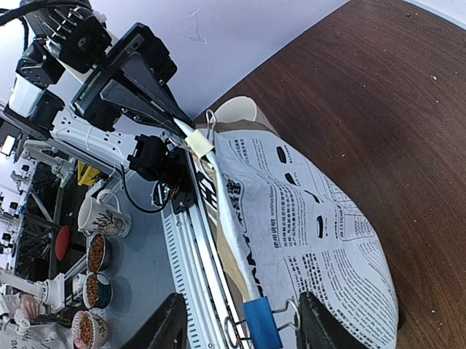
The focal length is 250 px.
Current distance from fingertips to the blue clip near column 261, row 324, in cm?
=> Approximately 1.4 cm.
